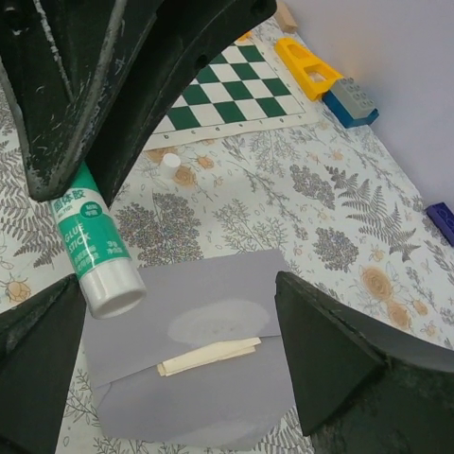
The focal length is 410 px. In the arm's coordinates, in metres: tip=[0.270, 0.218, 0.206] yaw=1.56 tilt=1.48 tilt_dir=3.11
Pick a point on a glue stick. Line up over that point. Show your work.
Glue stick: pixel (112, 286)
Going straight down, the gripper lands at: (101, 399)
Offset right in the image ≈ -0.026 m (as if seen from straight overhead; perspective puts the point's pixel right of the landing spot)
Offset up in the image ≈ -0.013 m (as if seen from straight overhead; perspective puts the point's pixel above the landing spot)
Image right, in the arm's axes = (cos(yaw), sin(yaw)) = (cos(1.56), sin(1.56)) = (0.011, 1.000)
Image up, in the arm's axes = (-sin(yaw), cos(yaw)) = (-1.000, 0.011)
Move = offset right * image right + offset up * image up = -0.026 * (0.011, 1.000) + (-0.013) * (-1.000, 0.011) = (0.013, -0.026) m
Goal = tip + move = (0.270, 0.218) + (0.013, -0.026) = (0.283, 0.192) m
Length of the move = sqrt(0.013^2 + (-0.026)^2) = 0.029 m
Lined up already (within 0.02 m)? 0.029 >= 0.02, so no
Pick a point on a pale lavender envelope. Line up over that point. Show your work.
Pale lavender envelope: pixel (215, 406)
Going straight down, the gripper lands at: (101, 399)
Offset right in the image ≈ 0.092 m
Offset up in the image ≈ 0.001 m
Image right, in the arm's axes = (cos(yaw), sin(yaw)) = (cos(1.56), sin(1.56)) = (0.011, 1.000)
Image up, in the arm's axes = (-sin(yaw), cos(yaw)) = (-1.000, 0.011)
Move = offset right * image right + offset up * image up = 0.092 * (0.011, 1.000) + 0.001 * (-1.000, 0.011) = (0.000, 0.092) m
Goal = tip + move = (0.270, 0.218) + (0.000, 0.092) = (0.270, 0.310) m
Length of the move = sqrt(0.000^2 + 0.092^2) = 0.092 m
Lined up already (within 0.02 m)? 0.092 >= 0.02, so no
